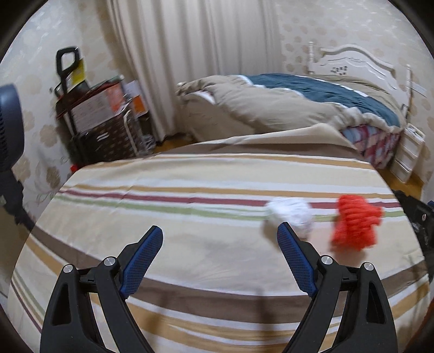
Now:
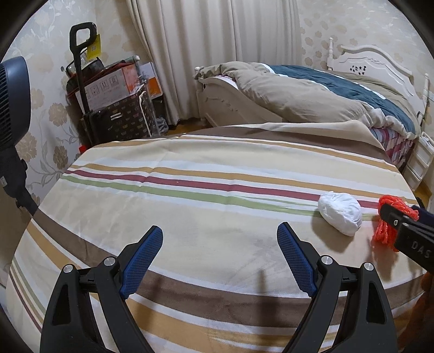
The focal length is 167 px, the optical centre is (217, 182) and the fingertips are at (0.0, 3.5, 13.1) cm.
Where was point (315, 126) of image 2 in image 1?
[277, 135]
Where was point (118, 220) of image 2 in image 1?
[101, 231]
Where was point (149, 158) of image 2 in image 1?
[127, 177]
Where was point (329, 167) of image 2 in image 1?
[289, 173]
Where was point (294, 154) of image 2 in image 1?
[255, 164]
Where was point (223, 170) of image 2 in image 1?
[186, 185]
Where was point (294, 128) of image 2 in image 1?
[257, 139]
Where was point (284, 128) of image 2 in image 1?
[247, 140]
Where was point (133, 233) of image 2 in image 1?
[113, 242]
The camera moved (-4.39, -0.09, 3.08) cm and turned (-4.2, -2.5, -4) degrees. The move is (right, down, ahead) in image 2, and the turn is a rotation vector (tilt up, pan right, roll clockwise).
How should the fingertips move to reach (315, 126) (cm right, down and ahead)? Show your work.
Match in image 1: (277, 135)
Lens distortion: too large to triangulate
Depth by eye ≈ 26.1 cm
Right of the camera ≈ 18.3 cm
Down from the camera ≈ -10.4 cm
From the fingertips = (right, down, depth) − fingertips = (18.3, -10.4, 26.1) − (0.0, 3.5, 13.1) = (18.3, -13.9, 13.0) cm
Between the fingers? no
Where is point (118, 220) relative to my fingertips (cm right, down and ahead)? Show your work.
Match in image 1: (101, 231)
Lens distortion: too large to triangulate
Depth by eye ≈ 18.0 cm
Right of the camera ≈ -12.5 cm
Down from the camera ≈ 4.7 cm
From the fingertips = (right, down, depth) − fingertips = (-12.5, 4.7, 18.0) − (0.0, 3.5, 13.1) = (-12.5, 1.2, 4.9) cm
Between the fingers? no
